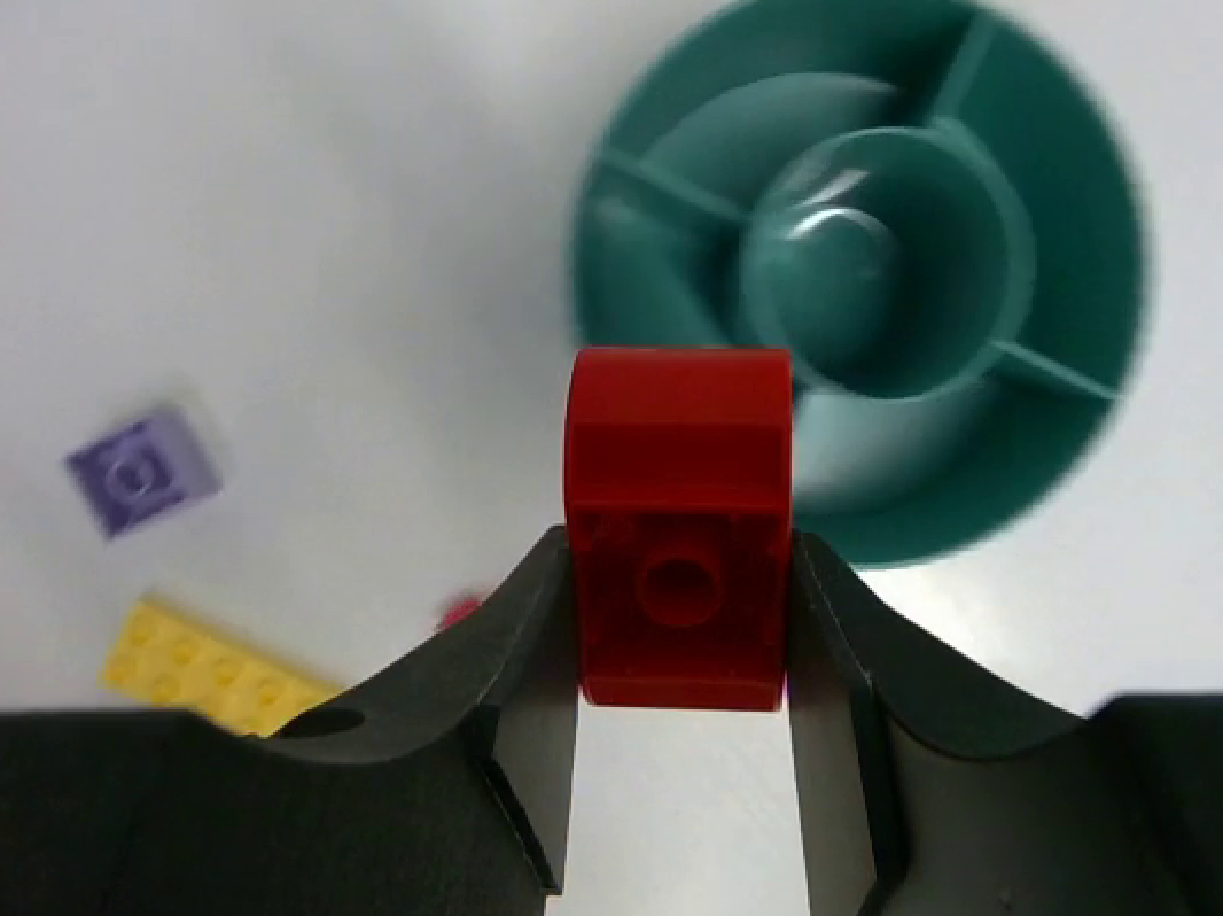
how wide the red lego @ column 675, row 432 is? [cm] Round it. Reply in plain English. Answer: A gripper closing on the red lego @ column 675, row 432 needs an opening of about 3 centimetres.
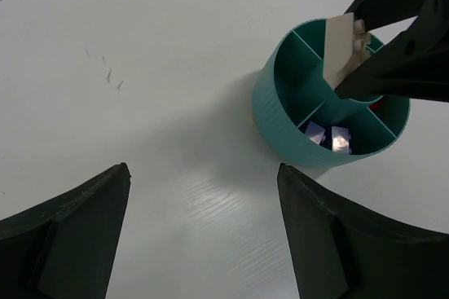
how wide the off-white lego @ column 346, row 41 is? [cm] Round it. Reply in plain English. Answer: A gripper closing on the off-white lego @ column 346, row 41 needs an opening of about 3 centimetres.
